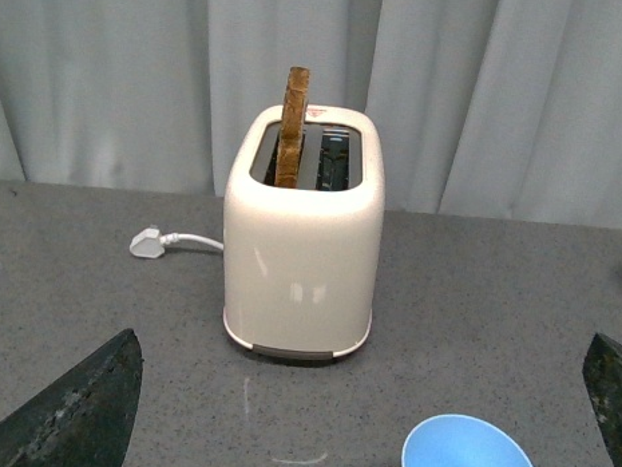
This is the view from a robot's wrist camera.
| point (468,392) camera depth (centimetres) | 46.1 |
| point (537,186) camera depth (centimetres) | 70.3 |
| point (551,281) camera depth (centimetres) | 61.0 |
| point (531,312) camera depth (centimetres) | 56.0 |
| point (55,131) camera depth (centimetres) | 72.3 |
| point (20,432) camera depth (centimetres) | 6.9 |
